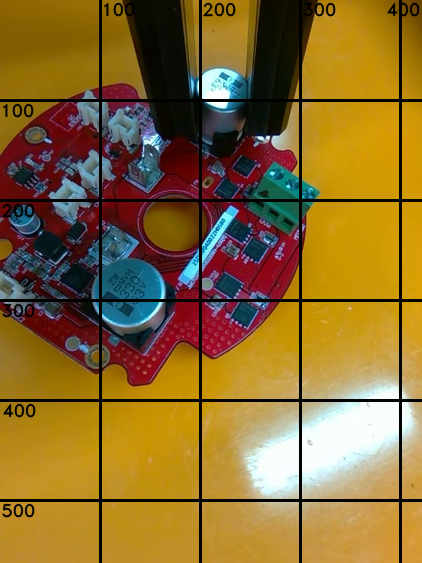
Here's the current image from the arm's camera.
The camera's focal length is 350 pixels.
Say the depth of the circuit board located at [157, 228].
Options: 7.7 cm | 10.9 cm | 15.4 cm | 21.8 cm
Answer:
10.9 cm
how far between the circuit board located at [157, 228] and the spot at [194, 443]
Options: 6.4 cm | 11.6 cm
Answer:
6.4 cm
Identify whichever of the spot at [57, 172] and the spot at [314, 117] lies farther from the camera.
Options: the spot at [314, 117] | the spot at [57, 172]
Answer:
the spot at [314, 117]
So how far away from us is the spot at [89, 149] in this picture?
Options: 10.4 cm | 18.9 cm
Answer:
10.4 cm
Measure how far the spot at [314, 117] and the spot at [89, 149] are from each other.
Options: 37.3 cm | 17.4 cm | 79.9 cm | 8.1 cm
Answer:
8.1 cm
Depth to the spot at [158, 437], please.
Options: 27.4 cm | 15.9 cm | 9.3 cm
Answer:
9.3 cm
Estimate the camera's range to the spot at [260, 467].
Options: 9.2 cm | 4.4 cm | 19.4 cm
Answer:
9.2 cm
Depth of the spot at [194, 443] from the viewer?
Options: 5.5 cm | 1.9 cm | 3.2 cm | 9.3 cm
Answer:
9.3 cm
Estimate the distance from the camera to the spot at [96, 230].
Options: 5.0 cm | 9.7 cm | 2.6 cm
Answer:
9.7 cm
